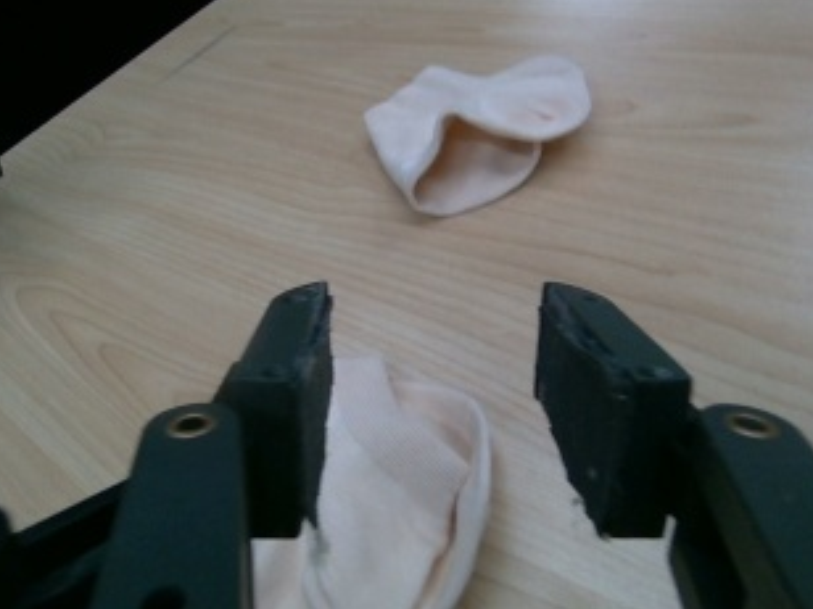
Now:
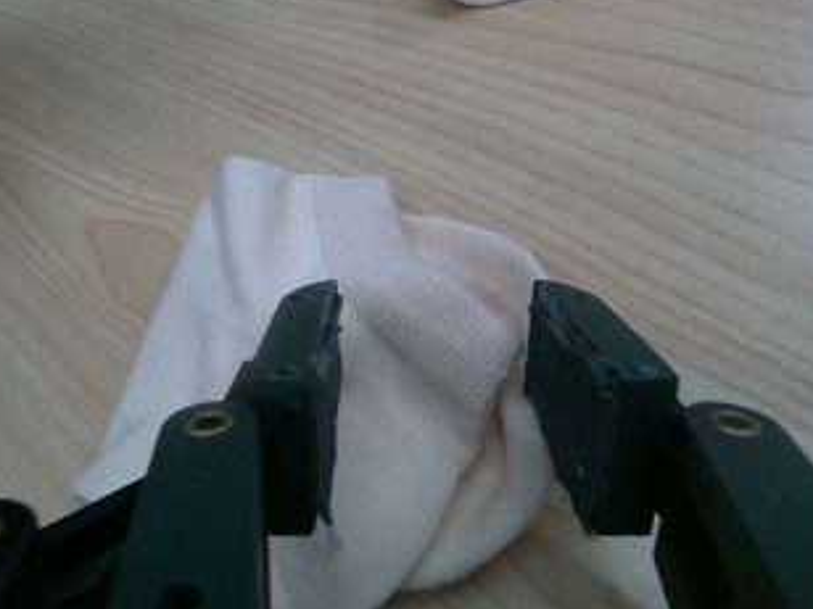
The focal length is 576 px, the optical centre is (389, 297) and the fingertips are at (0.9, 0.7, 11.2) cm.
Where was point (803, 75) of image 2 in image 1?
[672, 258]
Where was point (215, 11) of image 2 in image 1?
[257, 228]
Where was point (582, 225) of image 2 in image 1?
[519, 379]
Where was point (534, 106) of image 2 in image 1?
[485, 291]
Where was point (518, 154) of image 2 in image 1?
[475, 328]
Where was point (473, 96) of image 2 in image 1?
[443, 286]
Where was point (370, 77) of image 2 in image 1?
[370, 275]
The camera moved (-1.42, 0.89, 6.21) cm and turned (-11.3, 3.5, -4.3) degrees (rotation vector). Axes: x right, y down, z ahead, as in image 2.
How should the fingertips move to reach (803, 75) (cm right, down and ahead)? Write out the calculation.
Same point in image 1: (672, 258)
Lens distortion: small
With the camera's turn undone = (672, 258) rotated by (11.3, -3.5, 4.3) degrees = (643, 164)
Shift in x = 643 − 803 = -160 px
Pixels from centre = 643 − 389 = 254 px
Depth = (focal length × move right − pixels from centre × move ahead) ÷ shift = (576 × (-1.42) − 254 × 6.21) ÷ (-160) = (-817.92 − 1577.34) ÷ (-160) = -2395.26 ÷ (-160) = 15.0 cm
Right of the camera ≈ 10.9 cm
Down from the camera ≈ -5.9 cm
From the fingertips = (right, down, depth) − fingertips = (10.9, -5.9, 15.0) − (0.9, 0.7, 11.2) = (10.0, -6.6, 3.8) cm
Between the fingers? no
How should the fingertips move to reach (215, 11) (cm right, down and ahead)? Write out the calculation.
Same point in image 1: (257, 228)
Lens distortion: small
With the camera's turn undone = (257, 228) rotated by (11.3, -3.5, 4.3) degrees = (223, 94)
Shift in y = 94 − 11 = 83 px
Pixels from centre = 94 − 297 = -203 px
Depth = (focal length × move down − pixels from centre × move ahead) ÷ shift = (576 × 0.89 − (-203) × 6.21) ÷ 83 = (512.64 − (-1260.63)) ÷ 83 = 1773.27 ÷ 83 = 21.4 cm
Right of the camera = (x − centre x) × depth ÷ focal length = (215 − 389) × 21.4 ÷ 576 = -6.5 cm
Down from the camera = (y − centre y) × depth ÷ focal length = (11 − 297) × 21.4 ÷ 576 = -10.6 cm
From the fingertips = (right, down, depth) − fingertips = (-6.5, -10.6, 21.4) − (0.9, 0.7, 11.2) = (-7.4, -11.3, 10.2) cm
Between the fingers? no
